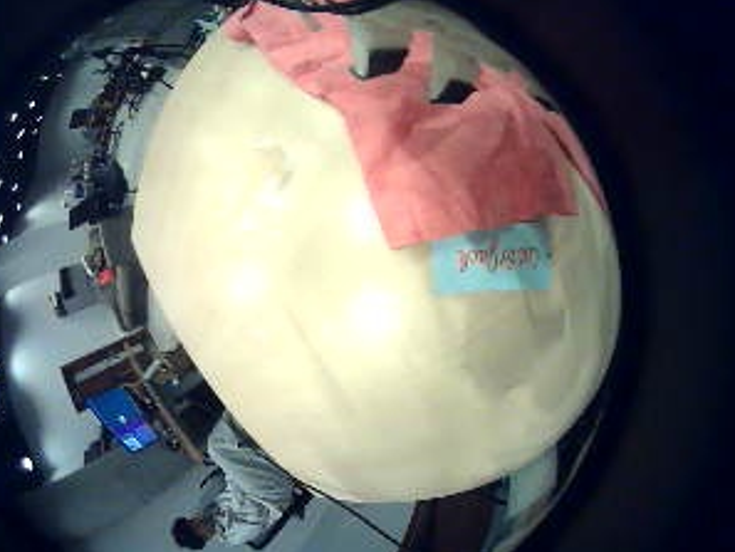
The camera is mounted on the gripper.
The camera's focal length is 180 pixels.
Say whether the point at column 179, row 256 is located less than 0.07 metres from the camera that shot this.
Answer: no
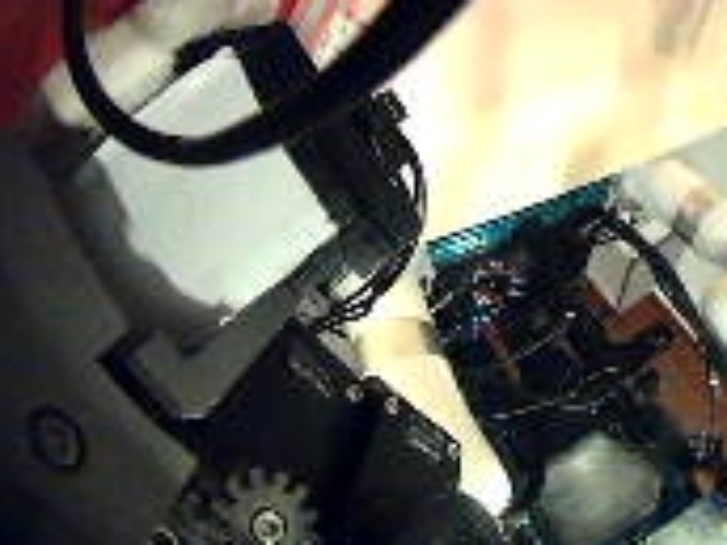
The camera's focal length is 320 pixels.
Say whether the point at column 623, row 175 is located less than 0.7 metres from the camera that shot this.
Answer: yes
